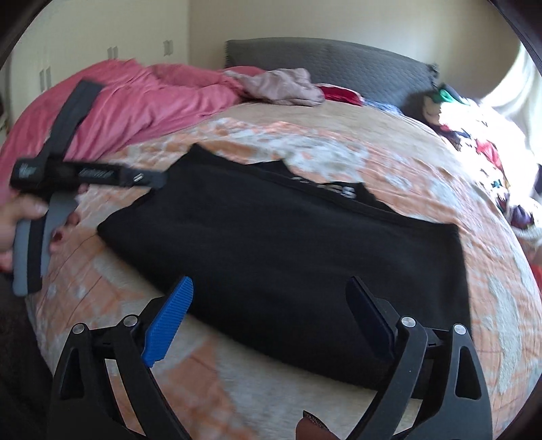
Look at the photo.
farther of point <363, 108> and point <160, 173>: Point <363, 108>.
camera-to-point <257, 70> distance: 1.09 m.
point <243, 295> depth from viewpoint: 0.14 m.
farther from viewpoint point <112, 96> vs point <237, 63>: Point <237, 63>.
